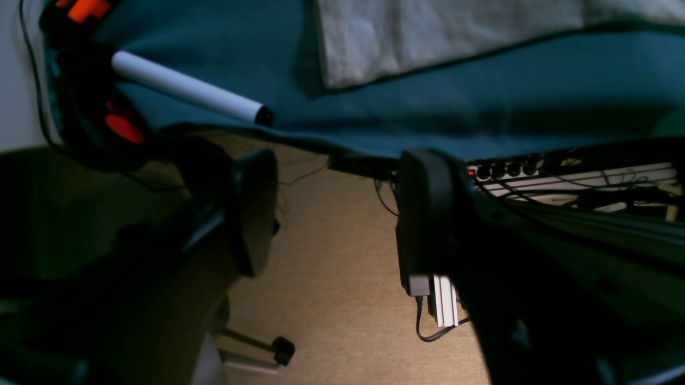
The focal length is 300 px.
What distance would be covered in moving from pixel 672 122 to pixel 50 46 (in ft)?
1.356

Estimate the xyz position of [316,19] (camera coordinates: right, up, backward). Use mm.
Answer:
(-16, 109, -186)

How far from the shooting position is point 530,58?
17.4cm

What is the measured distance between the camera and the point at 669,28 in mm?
163

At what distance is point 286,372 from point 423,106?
1.065 metres

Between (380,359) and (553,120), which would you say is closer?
(553,120)

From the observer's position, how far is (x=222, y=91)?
189 mm

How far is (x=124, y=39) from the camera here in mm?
207

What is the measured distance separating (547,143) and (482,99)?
0.194 feet

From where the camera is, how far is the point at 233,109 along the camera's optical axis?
0.607 feet

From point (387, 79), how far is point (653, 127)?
0.174 m

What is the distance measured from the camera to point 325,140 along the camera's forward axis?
0.607 feet

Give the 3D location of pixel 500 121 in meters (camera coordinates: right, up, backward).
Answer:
(0.099, 0.045, -0.185)

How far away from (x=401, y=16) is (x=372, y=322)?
928 mm

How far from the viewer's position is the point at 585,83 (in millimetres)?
172

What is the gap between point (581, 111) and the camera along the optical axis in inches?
7.05

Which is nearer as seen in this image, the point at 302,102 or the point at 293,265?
the point at 302,102

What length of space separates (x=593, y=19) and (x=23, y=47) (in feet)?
1.296

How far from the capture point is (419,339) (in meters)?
0.923

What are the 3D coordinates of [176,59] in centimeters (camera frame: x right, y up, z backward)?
(-11.3, 9.1, -20.4)

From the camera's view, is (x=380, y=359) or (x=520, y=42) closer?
(x=520, y=42)
